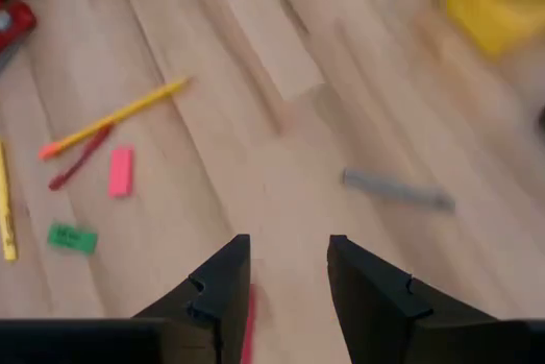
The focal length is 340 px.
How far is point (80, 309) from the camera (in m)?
0.303
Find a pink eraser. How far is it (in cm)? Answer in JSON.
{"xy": [123, 154], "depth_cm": 32.6}
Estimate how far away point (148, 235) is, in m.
0.306
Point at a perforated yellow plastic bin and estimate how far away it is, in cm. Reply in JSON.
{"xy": [500, 22], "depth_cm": 28.3}
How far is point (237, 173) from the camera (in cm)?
30.3
